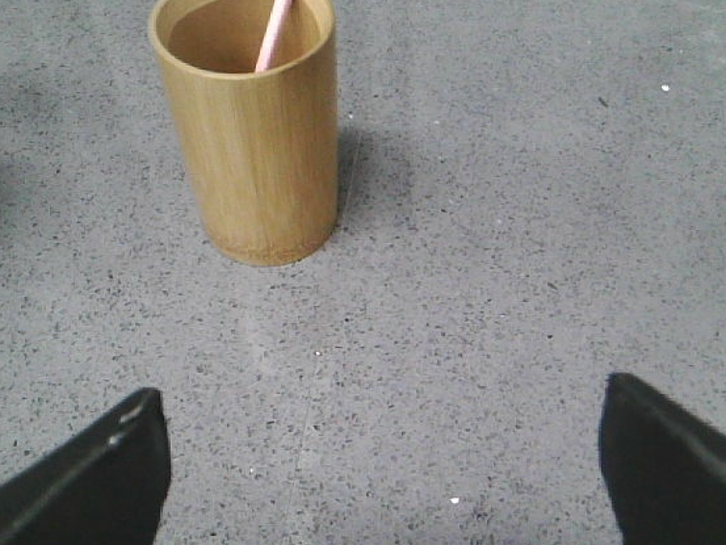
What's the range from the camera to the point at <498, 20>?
0.514 meters
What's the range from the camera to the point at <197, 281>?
0.354 meters
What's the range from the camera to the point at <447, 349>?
0.335 meters
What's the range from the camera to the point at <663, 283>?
0.364 meters
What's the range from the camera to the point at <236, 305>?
0.346 meters
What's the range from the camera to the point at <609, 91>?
0.464 meters
